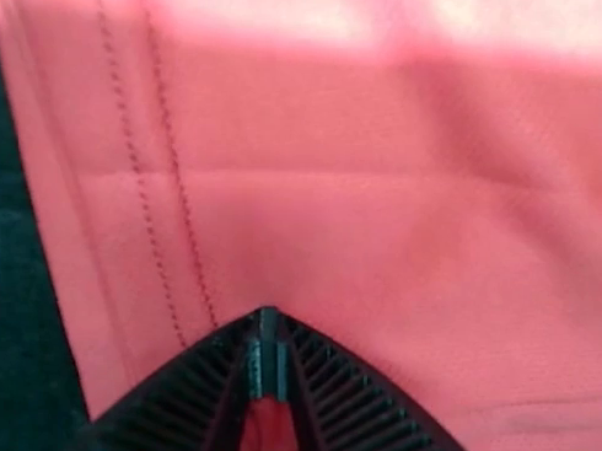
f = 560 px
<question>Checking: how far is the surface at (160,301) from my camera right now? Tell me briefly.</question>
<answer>The camera sees the surface at (160,301) at a depth of 122 mm.</answer>
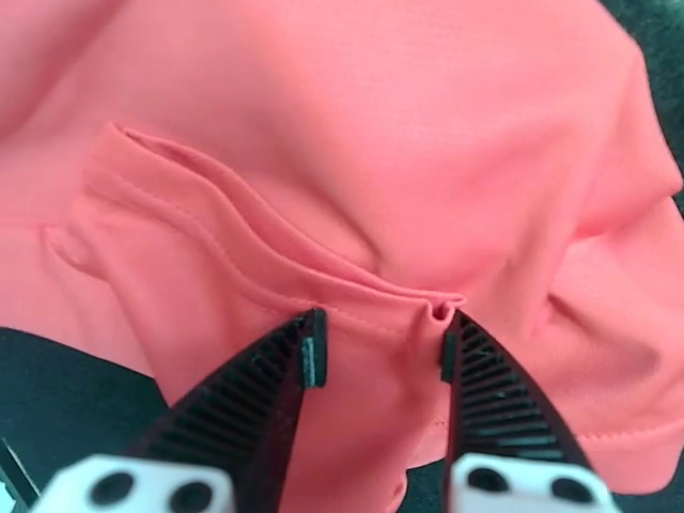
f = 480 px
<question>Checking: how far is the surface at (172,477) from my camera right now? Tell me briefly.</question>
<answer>The camera sees the surface at (172,477) at a depth of 73 mm.</answer>
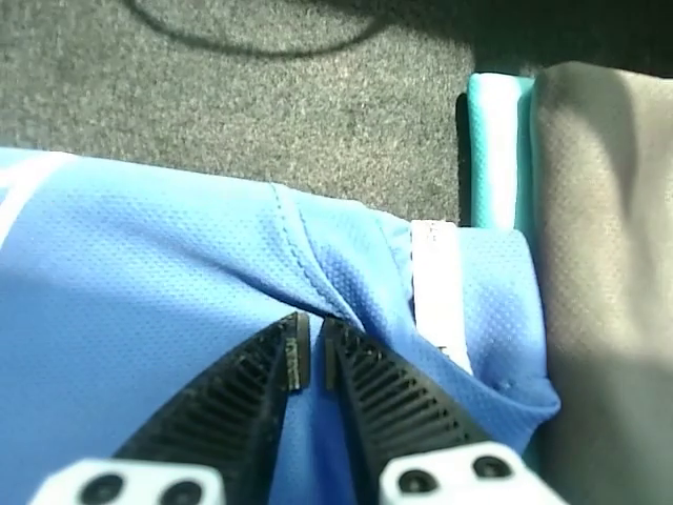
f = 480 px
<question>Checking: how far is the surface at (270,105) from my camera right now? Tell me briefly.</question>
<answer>The camera sees the surface at (270,105) at a depth of 136 mm.</answer>
